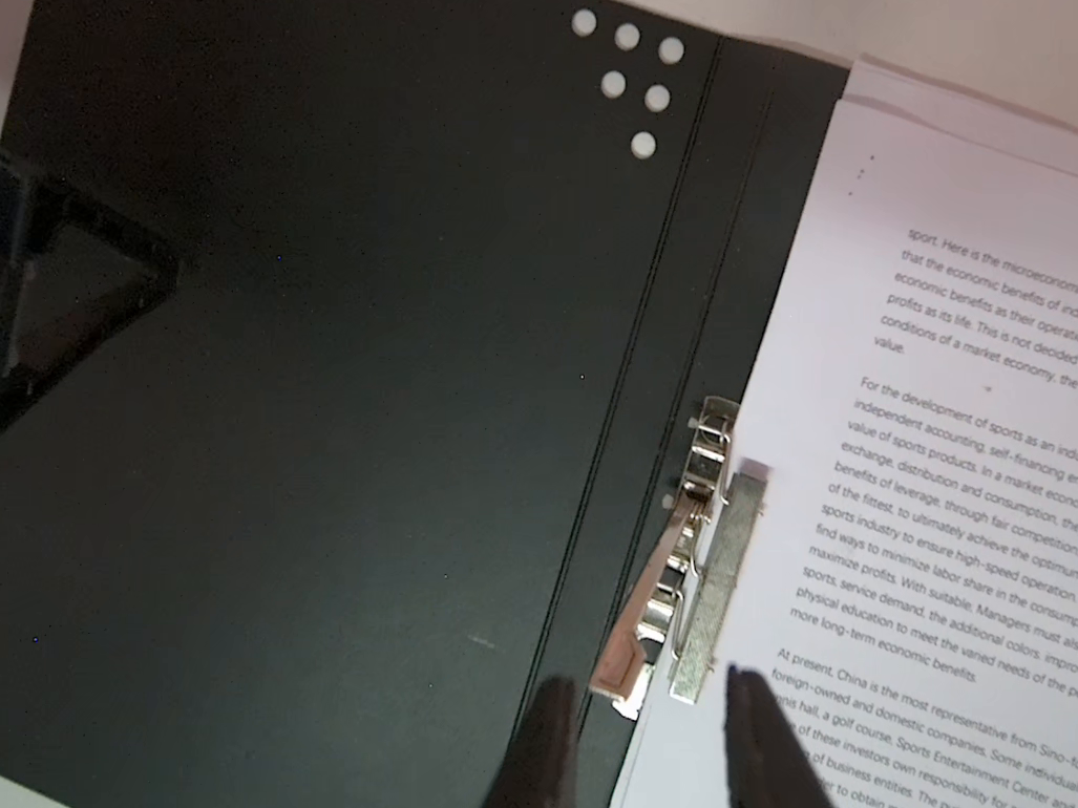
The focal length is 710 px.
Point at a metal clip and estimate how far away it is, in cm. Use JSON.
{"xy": [649, 621], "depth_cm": 22.8}
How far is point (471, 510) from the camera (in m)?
0.235
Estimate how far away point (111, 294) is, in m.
0.215
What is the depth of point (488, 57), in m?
0.234
